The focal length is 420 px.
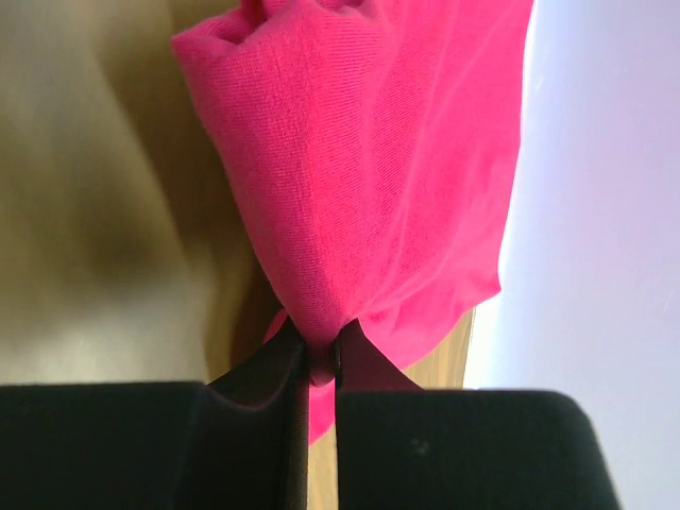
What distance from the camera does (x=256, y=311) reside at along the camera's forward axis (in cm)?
17.8

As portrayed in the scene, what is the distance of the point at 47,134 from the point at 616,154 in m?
0.31

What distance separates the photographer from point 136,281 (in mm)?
136

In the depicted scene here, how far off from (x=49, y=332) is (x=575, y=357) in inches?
13.83

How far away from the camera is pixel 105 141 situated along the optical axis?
0.383ft

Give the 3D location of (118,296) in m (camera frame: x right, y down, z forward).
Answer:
(-0.073, 0.012, 0.134)

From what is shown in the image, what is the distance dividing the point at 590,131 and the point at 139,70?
28.2 cm

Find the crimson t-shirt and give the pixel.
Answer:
(372, 159)

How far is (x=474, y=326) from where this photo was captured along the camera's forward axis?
361 mm

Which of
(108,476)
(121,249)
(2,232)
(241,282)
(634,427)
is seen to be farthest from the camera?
(634,427)

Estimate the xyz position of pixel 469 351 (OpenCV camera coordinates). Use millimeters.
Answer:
(113, 81, 372)

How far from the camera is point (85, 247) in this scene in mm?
122

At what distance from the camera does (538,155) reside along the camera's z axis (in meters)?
0.30

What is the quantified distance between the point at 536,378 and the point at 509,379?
26mm

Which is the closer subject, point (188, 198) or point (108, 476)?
point (108, 476)

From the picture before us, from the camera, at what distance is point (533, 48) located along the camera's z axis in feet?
0.93

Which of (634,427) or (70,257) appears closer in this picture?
(70,257)

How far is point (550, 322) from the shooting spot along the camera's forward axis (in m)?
0.34
